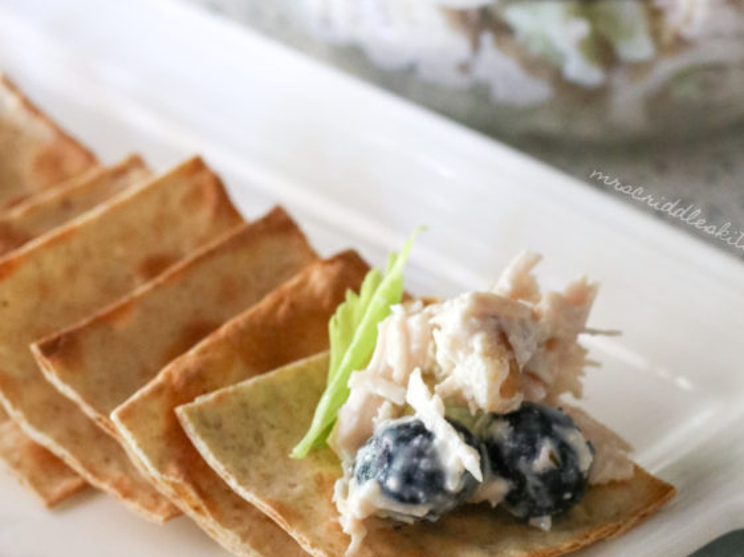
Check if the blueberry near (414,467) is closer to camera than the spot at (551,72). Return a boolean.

true

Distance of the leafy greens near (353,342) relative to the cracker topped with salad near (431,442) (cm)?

2.3

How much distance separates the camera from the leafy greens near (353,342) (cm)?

30.5

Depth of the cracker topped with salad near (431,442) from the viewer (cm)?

28.9

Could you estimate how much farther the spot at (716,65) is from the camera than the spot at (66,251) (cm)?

5.6

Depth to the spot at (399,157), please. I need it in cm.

37.0

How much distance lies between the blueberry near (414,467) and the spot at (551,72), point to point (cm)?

11.9

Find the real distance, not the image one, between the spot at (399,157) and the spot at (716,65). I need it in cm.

6.0

